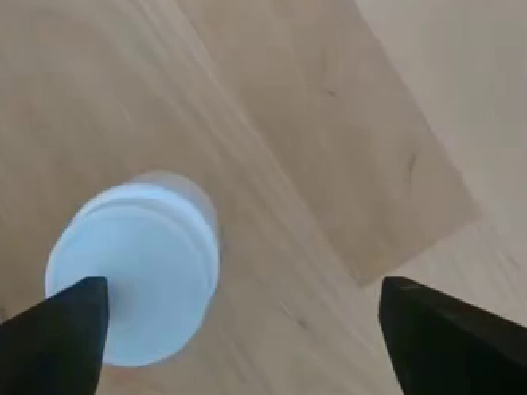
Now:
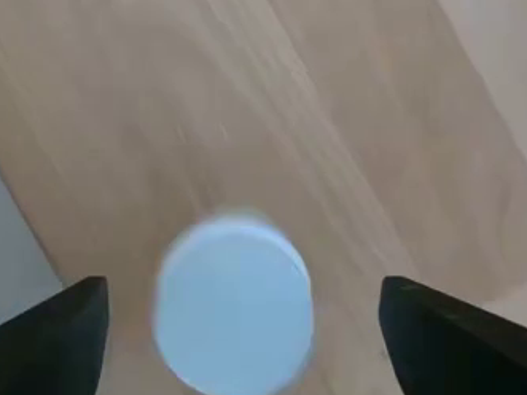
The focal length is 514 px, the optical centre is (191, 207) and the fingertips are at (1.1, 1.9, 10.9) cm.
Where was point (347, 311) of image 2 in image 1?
[258, 279]
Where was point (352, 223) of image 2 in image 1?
[259, 196]
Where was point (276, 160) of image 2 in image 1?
[179, 137]
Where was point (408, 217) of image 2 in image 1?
[314, 186]
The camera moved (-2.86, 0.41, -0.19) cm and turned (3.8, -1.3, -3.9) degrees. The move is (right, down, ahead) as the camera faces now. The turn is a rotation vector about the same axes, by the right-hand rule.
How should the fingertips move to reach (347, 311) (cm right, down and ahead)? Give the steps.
Match in image 1: (258, 279)
Lens distortion: small
Corrected for the turn = (258, 279) rotated by (-3.8, 1.3, 3.9) degrees = (264, 319)
Disparity in x = 264 - 347 = -83 px
Pixels from centre = 264 - 191 = 73 px
Depth = (focal length * move right - pixels from centre * move ahead) / disparity = (514 * (-2.86) - 73 * (-0.19)) / (-83) = (-1470.04 - (-13.87)) / (-83) = -1456.17 / (-83) = 17.5 cm
Right of the camera = (x - centre x) * depth / focal length = (347 - 191) * 17.5 / 514 = 5.3 cm
Down from the camera = (y - centre y) * depth / focal length = (311 - 207) * 17.5 / 514 = 3.5 cm
From the fingertips = (right, down, depth) - fingertips = (5.3, 3.5, 17.5) - (1.1, 1.9, 10.9) = (4.2, 1.6, 6.6) cm
Would the fingertips close on that exact spot? no
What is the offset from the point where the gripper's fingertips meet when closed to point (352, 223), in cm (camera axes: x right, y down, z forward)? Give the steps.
Match in image 1: (259, 196)
Lens distortion: small
Corrected for the turn = (259, 196) rotated by (-3.8, 1.3, 3.9) degrees = (270, 235)
Disparity in x = 270 - 352 = -82 px
Pixels from centre = 270 - 191 = 79 px
Depth = (focal length * move right - pixels from centre * move ahead) / disparity = (514 * (-2.86) - 79 * (-0.19)) / (-82) = (-1470.04 - (-15.01)) / (-82) = -1455.03 / (-82) = 17.7 cm
Right of the camera = (x - centre x) * depth / focal length = (352 - 191) * 17.7 / 514 = 5.5 cm
Down from the camera = (y - centre y) * depth / focal length = (223 - 207) * 17.7 / 514 = 0.6 cm
From the fingertips = (right, down, depth) - fingertips = (5.5, 0.6, 17.7) - (1.1, 1.9, 10.9) = (4.4, -1.3, 6.8) cm
Would the fingertips close on that exact spot? no
